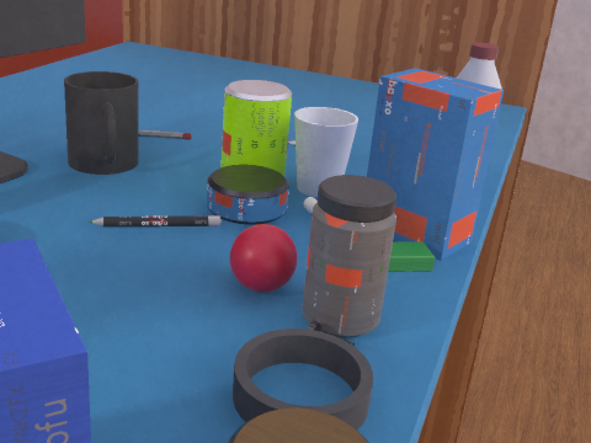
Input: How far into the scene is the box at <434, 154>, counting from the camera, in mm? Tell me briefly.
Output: About 660 mm from the camera.
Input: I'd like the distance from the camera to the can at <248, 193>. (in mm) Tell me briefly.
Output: Maybe 707 mm.
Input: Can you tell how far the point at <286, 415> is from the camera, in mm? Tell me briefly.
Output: The depth is 419 mm.
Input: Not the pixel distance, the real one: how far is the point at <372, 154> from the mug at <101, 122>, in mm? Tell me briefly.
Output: The distance is about 301 mm.
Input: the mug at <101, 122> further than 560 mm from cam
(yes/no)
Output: yes
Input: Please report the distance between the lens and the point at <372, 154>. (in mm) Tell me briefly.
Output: Its depth is about 705 mm.
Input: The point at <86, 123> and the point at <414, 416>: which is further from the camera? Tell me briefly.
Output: The point at <86, 123> is deeper.
